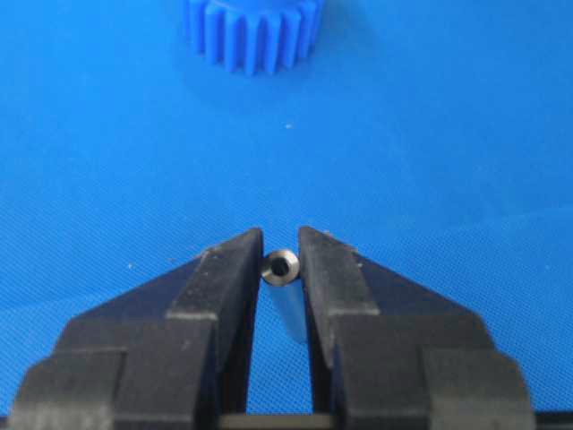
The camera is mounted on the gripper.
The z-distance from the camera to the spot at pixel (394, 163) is 26.1 centimeters.
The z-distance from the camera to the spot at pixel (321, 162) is 25.7 centimeters.
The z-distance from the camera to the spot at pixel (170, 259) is 22.6 centimeters.
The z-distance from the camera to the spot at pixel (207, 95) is 26.7 centimeters.
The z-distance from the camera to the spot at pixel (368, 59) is 28.9 centimeters.
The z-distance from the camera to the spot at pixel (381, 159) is 26.1 centimeters.
